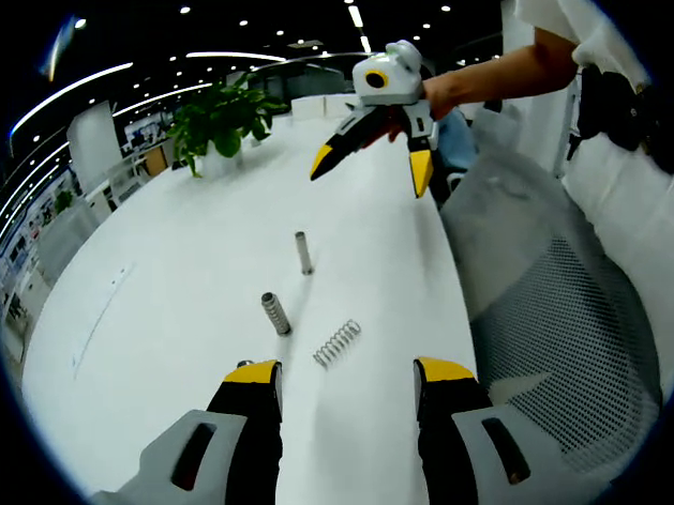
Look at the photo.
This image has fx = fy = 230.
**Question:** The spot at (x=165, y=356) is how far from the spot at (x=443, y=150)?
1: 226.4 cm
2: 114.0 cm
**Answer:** 2

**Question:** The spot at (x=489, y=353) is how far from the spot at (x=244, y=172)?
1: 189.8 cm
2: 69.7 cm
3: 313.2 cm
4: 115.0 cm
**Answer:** 2

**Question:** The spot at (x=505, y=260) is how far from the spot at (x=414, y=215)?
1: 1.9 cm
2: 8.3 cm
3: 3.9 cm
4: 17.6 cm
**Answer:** 4

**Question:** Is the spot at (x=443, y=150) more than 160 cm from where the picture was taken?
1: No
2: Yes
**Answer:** 1

